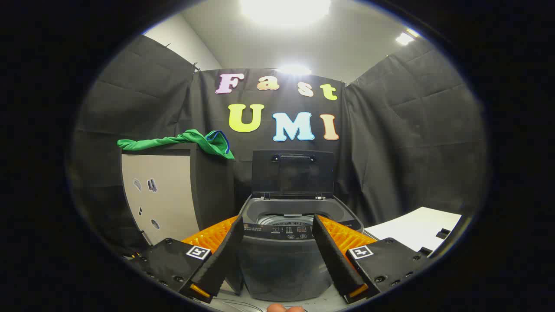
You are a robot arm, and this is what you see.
Check whether the camera can see a green garment. (yes/no) Answer: Yes.
Could you tell me how far apart the spot at (311, 76) and the spot at (376, 89) really are? A rough figure will do. Don't use digits. Answer: Seventy-five centimetres.
Estimate the real-world distance between the spot at (225, 227) and the spot at (255, 256). A rough figure will do. Don't use digits. Answer: Twenty-three centimetres.
Could you estimate how far the washing machine lid is from the camera? A rough figure will do. Don't use digits. Answer: Fifty-seven centimetres.
